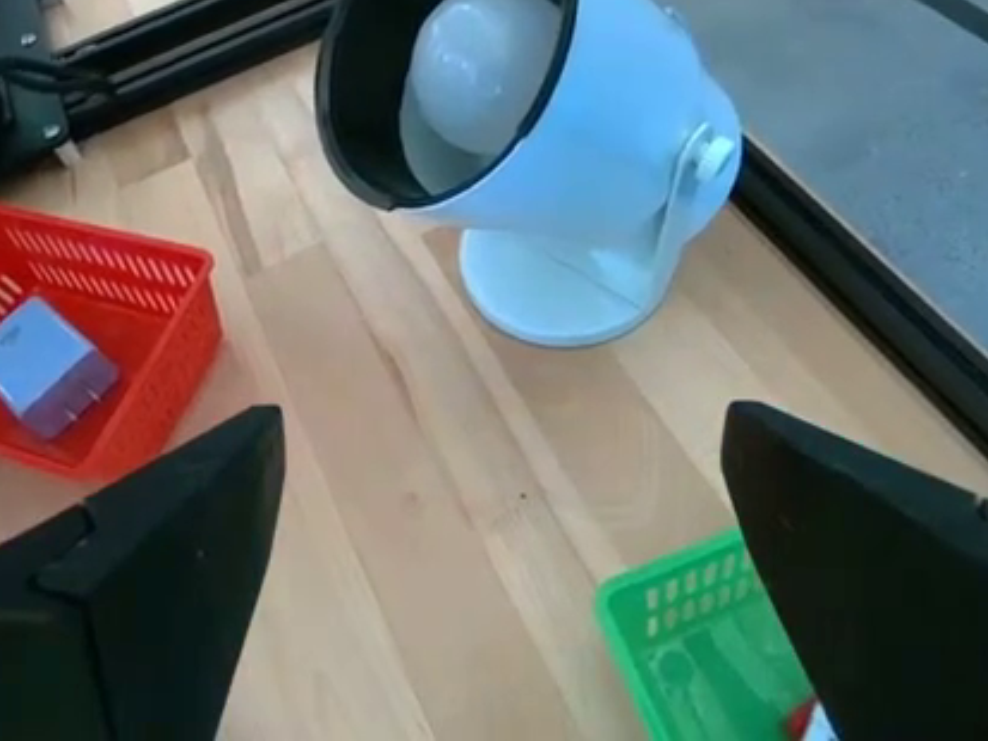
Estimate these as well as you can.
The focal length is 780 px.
**Robot self-check: advance 30 cm in gripper direction; still short of the red basket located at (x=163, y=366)? Return JSON.**
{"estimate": false}

**In order to align with the red basket, should the arm translate left or right? Return JSON.**
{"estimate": "left"}

